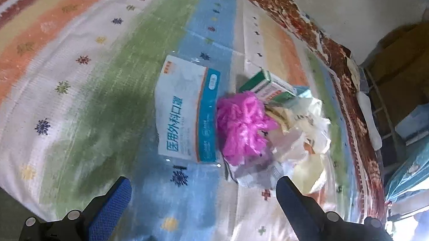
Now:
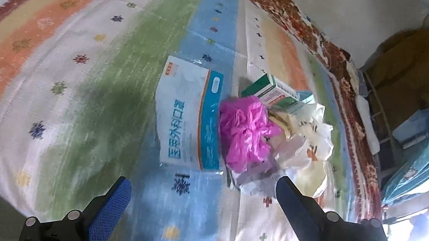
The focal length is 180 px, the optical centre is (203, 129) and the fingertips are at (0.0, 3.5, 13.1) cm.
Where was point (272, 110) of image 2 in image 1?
[269, 105]
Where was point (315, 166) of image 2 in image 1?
[312, 159]
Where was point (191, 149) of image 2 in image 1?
[189, 142]
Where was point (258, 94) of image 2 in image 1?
[255, 89]
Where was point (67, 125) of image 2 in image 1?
[71, 121]
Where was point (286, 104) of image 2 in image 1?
[282, 99]
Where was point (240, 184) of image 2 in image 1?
[237, 177]
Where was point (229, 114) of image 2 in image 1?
[226, 109]
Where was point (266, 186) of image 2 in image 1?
[263, 179]
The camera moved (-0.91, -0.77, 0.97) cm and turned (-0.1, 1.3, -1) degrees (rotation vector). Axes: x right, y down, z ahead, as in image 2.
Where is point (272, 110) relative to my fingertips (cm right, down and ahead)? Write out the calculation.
Match in image 1: (269, 105)
Lens distortion: small
Without the rotation = (269, 105) rotated by (0.1, -1.3, 1) degrees = (265, 106)
Parallax in x = 265 − 272 = -7 px, too small to triangulate
Depth by eye ≈ 29.4 cm
Right of the camera ≈ 12.0 cm
Down from the camera ≈ -3.3 cm
Offset = (right, down, depth) − fingertips = (12.0, -3.3, 29.4) − (0.0, 3.5, 13.1) = (12.0, -6.8, 16.3) cm
Would closing now pinch that exact spot? no
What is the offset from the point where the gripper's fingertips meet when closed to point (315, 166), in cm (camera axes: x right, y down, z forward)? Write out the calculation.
Match in image 1: (312, 159)
Lens distortion: too large to triangulate
Depth by eye ≈ 25.5 cm
Right of the camera ≈ 18.9 cm
Down from the camera ≈ 6.2 cm
Offset = (right, down, depth) − fingertips = (18.9, 6.2, 25.5) − (0.0, 3.5, 13.1) = (18.9, 2.7, 12.4) cm
Would closing now pinch that exact spot? no
